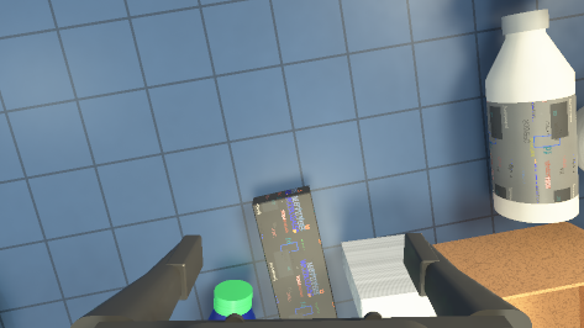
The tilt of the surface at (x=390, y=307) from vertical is 90 degrees.
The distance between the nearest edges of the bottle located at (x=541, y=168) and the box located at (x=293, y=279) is 14 cm.
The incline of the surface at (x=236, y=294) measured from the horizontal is 89 degrees.
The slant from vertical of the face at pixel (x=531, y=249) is 0 degrees.
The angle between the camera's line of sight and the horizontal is 76 degrees.
